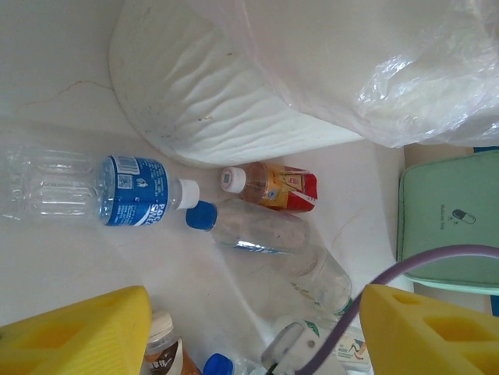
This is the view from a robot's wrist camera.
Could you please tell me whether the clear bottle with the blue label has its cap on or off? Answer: Its cap is on.
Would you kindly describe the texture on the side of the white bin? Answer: It has a raised pattern of wavy, leaf-like ridges.
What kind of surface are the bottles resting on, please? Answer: A pale, smooth floor
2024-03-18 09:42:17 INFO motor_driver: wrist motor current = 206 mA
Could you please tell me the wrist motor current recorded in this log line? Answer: The recorded wrist motor current is 206 mA.
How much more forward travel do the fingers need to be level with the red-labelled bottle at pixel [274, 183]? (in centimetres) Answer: 26.5cm.
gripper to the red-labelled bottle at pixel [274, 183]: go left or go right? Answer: Right.
